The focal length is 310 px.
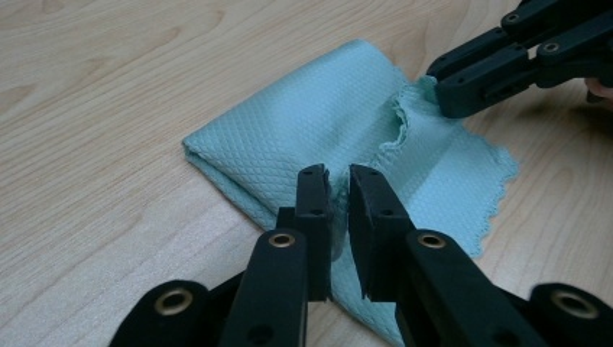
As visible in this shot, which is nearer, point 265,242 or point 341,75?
point 265,242

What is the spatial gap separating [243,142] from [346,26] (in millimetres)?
144

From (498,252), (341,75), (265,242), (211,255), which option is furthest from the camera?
(341,75)

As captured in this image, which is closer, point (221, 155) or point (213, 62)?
point (221, 155)

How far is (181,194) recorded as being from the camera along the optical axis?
13.5cm

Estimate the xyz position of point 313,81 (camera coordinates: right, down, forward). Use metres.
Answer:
(0.003, -0.047, 0.161)

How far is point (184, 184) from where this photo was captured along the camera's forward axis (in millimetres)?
138

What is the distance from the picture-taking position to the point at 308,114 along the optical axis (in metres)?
0.147

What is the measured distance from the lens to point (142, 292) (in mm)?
112

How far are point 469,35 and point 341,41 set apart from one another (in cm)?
10.9

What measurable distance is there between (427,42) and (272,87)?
0.139m

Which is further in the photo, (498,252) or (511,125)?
(511,125)

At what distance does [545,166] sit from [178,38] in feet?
0.752

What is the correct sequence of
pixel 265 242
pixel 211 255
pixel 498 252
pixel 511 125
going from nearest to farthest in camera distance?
pixel 265 242, pixel 211 255, pixel 498 252, pixel 511 125

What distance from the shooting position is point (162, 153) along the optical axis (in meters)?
0.144

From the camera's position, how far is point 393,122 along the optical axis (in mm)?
164

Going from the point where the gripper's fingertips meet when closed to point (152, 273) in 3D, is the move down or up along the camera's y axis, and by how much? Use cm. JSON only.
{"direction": "down", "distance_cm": 3.0}

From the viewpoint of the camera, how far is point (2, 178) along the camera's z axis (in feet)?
0.416

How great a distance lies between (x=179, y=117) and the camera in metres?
0.157

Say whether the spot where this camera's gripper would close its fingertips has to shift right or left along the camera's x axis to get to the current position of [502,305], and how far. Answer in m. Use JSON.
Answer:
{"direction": "right", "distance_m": 0.023}

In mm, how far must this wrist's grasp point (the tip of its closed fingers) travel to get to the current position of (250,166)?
34

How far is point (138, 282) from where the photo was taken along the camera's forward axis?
0.114m

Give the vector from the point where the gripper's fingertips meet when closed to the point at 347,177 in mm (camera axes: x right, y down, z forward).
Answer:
(6, -6, 10)

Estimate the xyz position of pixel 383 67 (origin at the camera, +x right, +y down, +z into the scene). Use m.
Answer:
(0.045, -0.062, 0.182)

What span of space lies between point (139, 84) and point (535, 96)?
0.251m

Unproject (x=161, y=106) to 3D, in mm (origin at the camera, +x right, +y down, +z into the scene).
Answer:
(-74, -34, 159)
